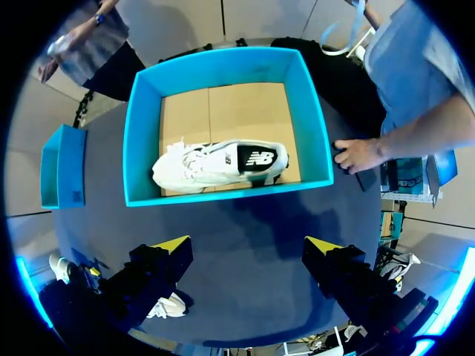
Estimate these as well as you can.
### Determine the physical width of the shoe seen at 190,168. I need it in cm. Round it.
about 8 centimeters

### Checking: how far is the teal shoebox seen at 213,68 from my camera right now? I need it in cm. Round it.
about 29 centimeters

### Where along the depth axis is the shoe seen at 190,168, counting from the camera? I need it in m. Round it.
about 0.28 meters

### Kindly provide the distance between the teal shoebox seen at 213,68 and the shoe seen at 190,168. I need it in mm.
about 242 millimeters

